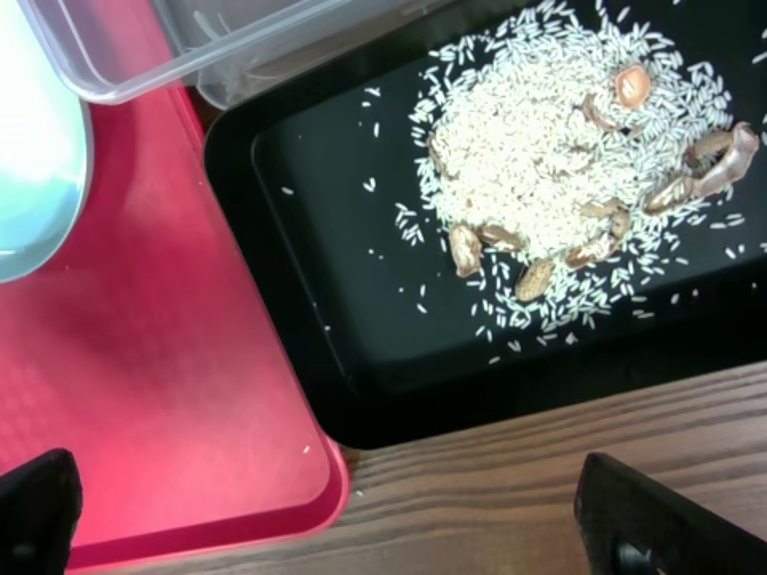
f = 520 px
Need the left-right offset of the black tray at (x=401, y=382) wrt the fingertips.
right: 1.6 inches
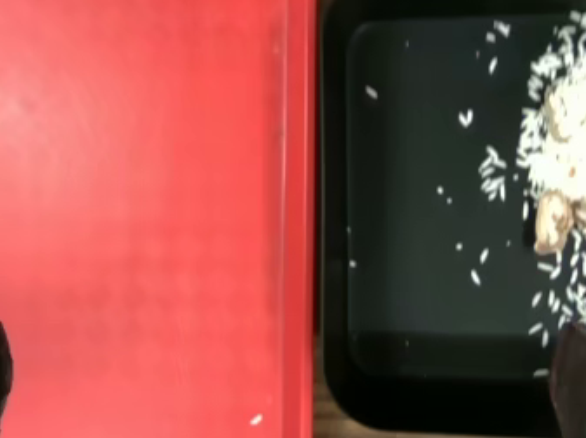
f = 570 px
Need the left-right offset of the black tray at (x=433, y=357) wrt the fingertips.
right: 2.7 inches
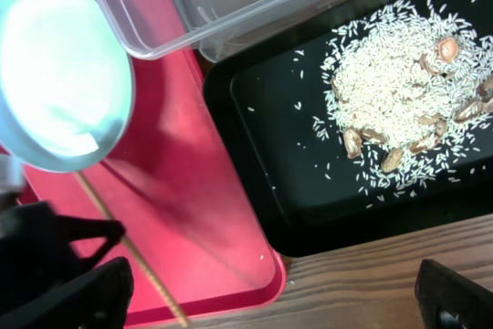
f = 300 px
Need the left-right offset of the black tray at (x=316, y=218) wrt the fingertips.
right: 1.6 inches
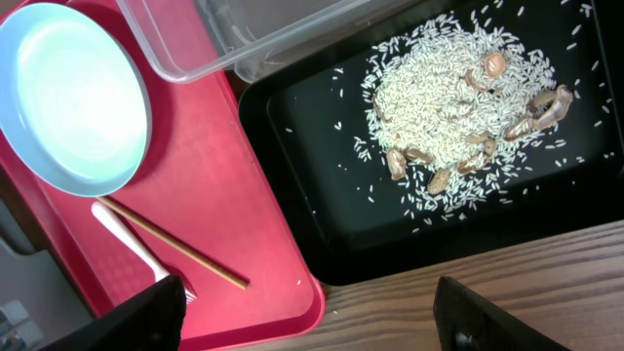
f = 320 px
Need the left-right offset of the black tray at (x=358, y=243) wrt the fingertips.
right: 1.8 inches
